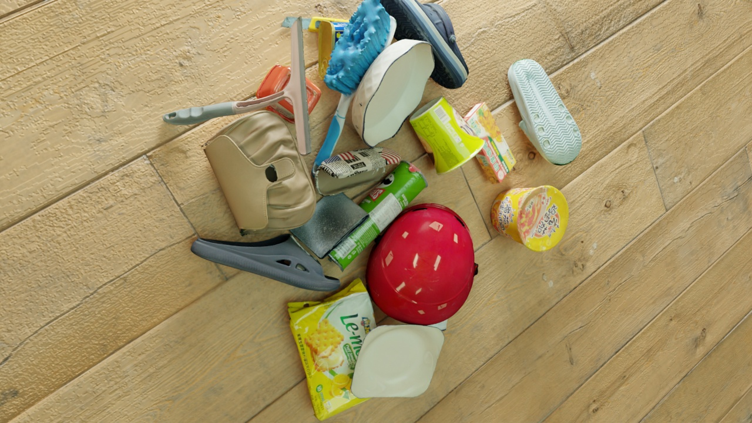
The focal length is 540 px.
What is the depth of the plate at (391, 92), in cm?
95.0
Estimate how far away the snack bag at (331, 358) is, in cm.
102.1
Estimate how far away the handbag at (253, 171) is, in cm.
90.0
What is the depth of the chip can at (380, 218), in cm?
101.3
